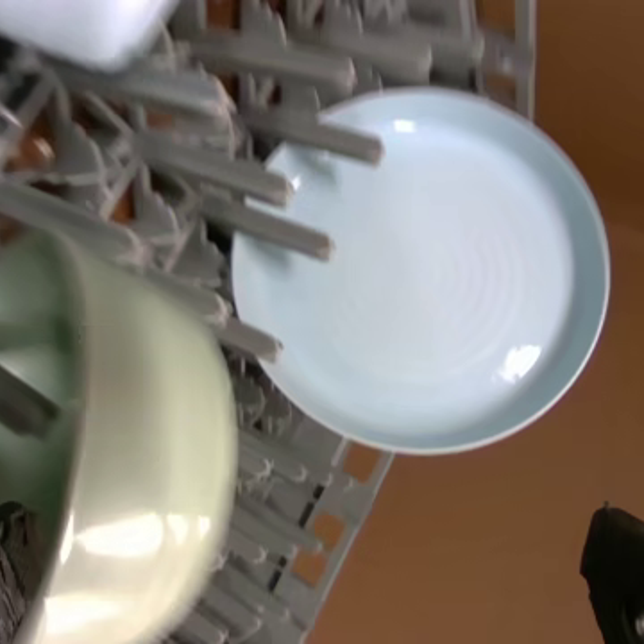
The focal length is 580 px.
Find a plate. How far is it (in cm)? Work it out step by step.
Location: (435, 328)
Edge pixels: (353, 439), (493, 104)
Apparent size = √((493 - 353)² + (439 - 104)²) = 363 px
Physical size ≈ 18.8 cm
Depth = focal length · physical size / apparent size = 580 · 18.8 / 363 = 30.0 cm
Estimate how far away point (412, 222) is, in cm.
31.8
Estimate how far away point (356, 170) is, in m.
0.318
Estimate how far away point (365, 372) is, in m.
0.301
